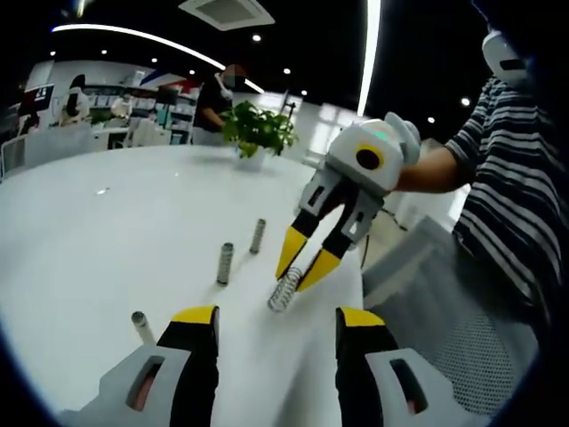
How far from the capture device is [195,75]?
12.285 ft

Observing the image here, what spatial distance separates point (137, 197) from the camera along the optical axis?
334 mm

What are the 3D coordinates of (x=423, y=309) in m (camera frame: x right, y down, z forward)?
(0.202, 0.126, 0.189)

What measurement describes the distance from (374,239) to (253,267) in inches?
114.85

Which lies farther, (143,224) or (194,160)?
(194,160)

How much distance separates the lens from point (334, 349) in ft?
0.553

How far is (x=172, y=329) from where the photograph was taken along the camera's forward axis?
71mm

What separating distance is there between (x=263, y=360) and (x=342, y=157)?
0.209m

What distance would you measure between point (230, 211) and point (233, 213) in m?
0.011

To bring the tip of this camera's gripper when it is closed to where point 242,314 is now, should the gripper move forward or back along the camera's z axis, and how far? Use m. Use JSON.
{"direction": "forward", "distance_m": 0.070}

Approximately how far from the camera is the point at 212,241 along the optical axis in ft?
0.949

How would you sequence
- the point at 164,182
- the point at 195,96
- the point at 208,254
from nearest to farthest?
the point at 208,254, the point at 164,182, the point at 195,96

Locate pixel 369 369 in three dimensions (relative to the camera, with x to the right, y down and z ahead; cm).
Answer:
(3.1, 5.3, 4.6)

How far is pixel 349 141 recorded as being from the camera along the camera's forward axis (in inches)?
5.95

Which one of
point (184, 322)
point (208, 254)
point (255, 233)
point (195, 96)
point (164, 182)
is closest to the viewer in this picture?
point (184, 322)

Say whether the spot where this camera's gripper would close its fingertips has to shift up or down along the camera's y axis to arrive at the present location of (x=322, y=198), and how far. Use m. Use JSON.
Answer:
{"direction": "up", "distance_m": 0.081}

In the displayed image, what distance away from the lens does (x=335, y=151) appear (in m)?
0.171

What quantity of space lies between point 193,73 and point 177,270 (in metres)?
5.981

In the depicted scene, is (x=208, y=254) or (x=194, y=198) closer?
(x=208, y=254)

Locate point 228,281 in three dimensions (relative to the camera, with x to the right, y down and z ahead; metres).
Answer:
(-0.066, 0.075, 0.219)

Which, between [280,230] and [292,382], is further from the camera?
[280,230]

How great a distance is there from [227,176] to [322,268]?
0.596m

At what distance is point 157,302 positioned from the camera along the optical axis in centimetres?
15.6

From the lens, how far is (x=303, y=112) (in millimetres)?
4207

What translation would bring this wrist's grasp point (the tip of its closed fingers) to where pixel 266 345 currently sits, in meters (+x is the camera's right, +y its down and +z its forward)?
(-0.019, 0.065, 0.042)

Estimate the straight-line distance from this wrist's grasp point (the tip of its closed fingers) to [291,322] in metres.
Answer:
0.096

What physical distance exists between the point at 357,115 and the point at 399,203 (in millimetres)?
2482
